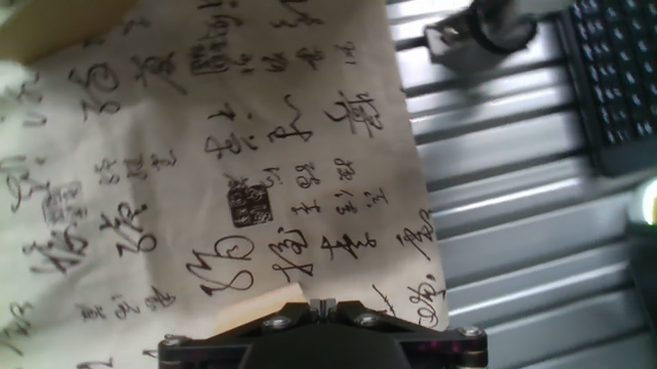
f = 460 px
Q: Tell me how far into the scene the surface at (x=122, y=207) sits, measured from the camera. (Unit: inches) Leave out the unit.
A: 13.6
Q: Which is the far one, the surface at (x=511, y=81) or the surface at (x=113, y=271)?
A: surface at (x=511, y=81)
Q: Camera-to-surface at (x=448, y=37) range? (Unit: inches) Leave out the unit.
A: 15.2
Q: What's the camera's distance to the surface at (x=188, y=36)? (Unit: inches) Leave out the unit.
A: 14.3
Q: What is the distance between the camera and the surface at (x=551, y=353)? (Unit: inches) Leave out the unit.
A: 15.3
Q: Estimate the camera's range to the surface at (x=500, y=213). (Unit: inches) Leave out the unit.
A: 15.4
